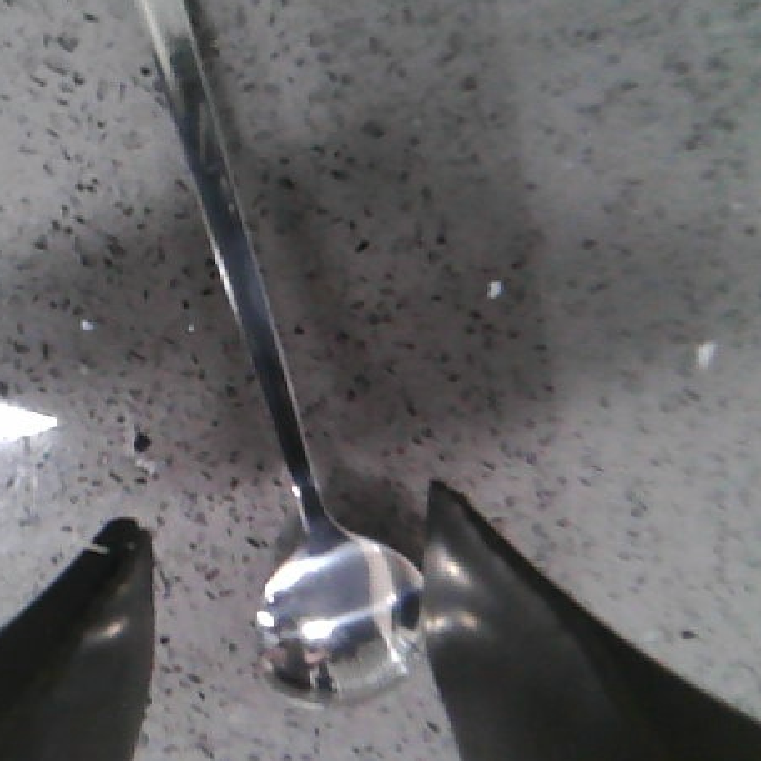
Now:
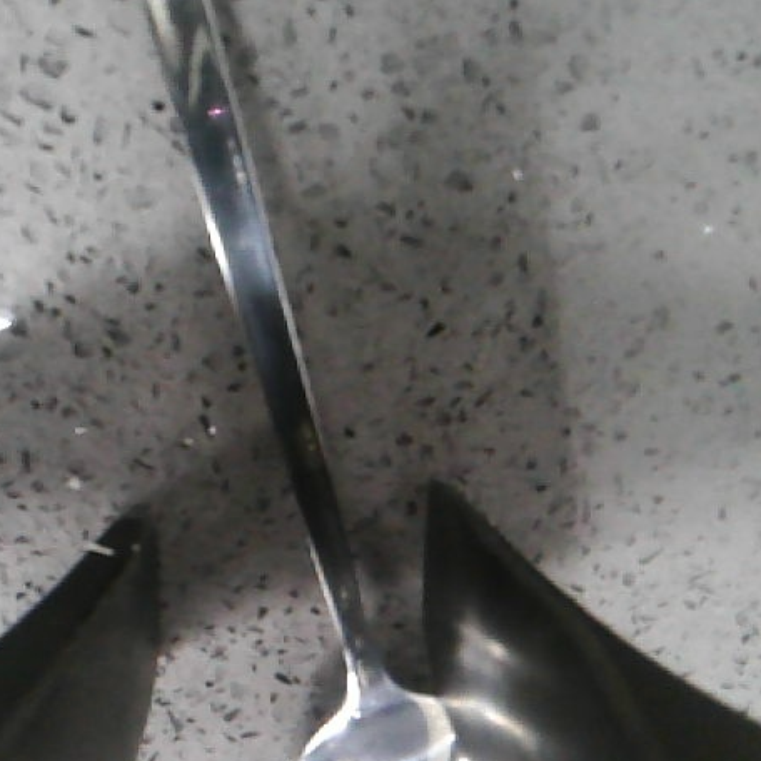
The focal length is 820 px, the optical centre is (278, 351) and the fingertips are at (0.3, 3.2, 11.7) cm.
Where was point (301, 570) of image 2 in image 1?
[264, 446]
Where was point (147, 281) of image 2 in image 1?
[138, 205]
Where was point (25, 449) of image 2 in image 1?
[45, 342]
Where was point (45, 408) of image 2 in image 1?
[60, 307]
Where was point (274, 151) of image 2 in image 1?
[231, 105]
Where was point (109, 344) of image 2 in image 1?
[109, 256]
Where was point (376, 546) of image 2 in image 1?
[324, 427]
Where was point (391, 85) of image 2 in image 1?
[317, 56]
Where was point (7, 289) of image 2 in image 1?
[32, 212]
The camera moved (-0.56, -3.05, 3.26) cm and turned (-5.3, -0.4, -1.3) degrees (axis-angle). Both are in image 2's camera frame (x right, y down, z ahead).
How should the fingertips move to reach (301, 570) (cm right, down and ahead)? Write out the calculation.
Match in image 1: (264, 446)
Lens distortion: small
Corrected for the turn = (264, 446) rotated by (5.3, 0.4, 1.3) degrees = (269, 369)
Disparity in y = 369 - 570 = -201 px
Pixels from centre = 369 - 351 = 18 px
Depth = (focal length * move down - pixels from centre * move ahead) / disparity = (820 * (-3.05) - 18 * 3.26) / (-201) = (-2501 - 58.68) / (-201) = -2559.68 / (-201) = 12.7 cm
Right of the camera = (x - centre x) * depth / focal length = (301 - 278) * 12.7 / 820 = 0.4 cm
Down from the camera = (y - centre y) * depth / focal length = (570 - 351) * 12.7 / 820 = 3.4 cm
From the fingertips = (right, down, depth) - fingertips = (0.4, 3.4, 12.7) - (0.3, 3.2, 11.7) = (0.1, 0.2, 1.0) cm
Between the fingers? maybe
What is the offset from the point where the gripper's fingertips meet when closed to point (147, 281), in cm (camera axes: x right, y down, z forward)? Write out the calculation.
Match in image 1: (138, 205)
Lens distortion: small
Corrected for the turn = (138, 205) rotated by (5.3, 0.4, 1.3) degrees = (145, 122)
Disparity in y = 122 - 281 = -159 px
Pixels from centre = 122 - 351 = -229 px
Depth = (focal length * move down - pixels from centre * move ahead) / disparity = (820 * (-3.05) - (-229) * 3.26) / (-159) = (-2501 - (-746.54)) / (-159) = -1754.46 / (-159) = 11.0 cm
Right of the camera = (x - centre x) * depth / focal length = (147 - 278) * 11.0 / 820 = -1.8 cm
Down from the camera = (y - centre y) * depth / focal length = (281 - 351) * 11.0 / 820 = -0.9 cm
From the fingertips = (right, down, depth) - fingertips = (-1.8, -0.9, 11.0) - (0.3, 3.2, 11.7) = (-2.1, -4.1, -0.7) cm
Between the fingers? no
